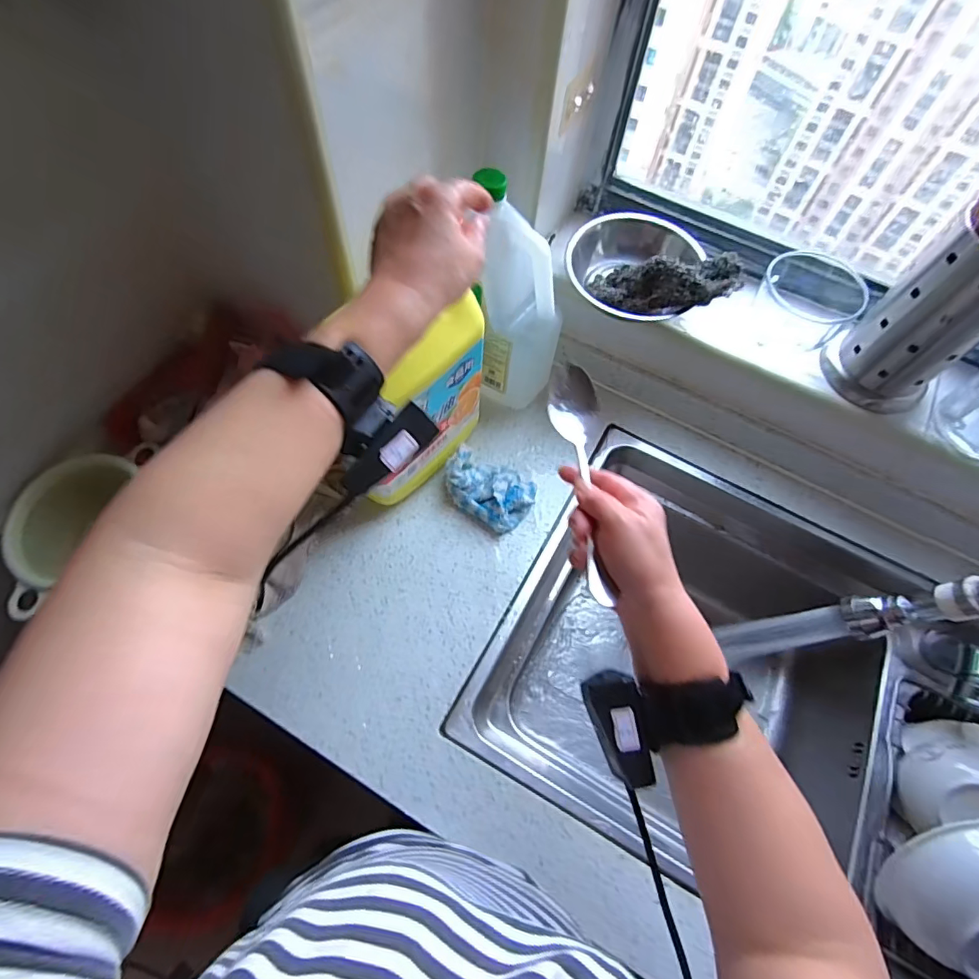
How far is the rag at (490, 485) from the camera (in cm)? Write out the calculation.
Opposite edges: (447, 463), (526, 516)
Real size across the view ≈ 11.6 cm
Size in the image = √((526 − 447)² + (516 − 463)²) = 95 px
Focal length ≈ 500 px
Distance from the camera = focal length × real size ÷ size in the image = 500 × 11.6 ÷ 95 = 61.1 cm
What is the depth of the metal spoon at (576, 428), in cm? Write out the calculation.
Opposite edges: (571, 363), (593, 598)
Real size across the view ≈ 18.2 cm
Size in the image = √((593 − 571)² + (598 − 363)²) = 236 px
Distance from the camera = focal length × real size ÷ size in the image = 500 × 18.2 ÷ 236 = 38.6 cm
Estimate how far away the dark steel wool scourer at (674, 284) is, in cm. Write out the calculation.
Opposite edges: (587, 290), (743, 280)
Real size across the view ≈ 17.9 cm
Size in the image = √((743 − 587)² + (290 − 280)²) = 156 px
Distance from the camera = focal length × real size ÷ size in the image = 500 × 17.9 ÷ 156 = 57.4 cm
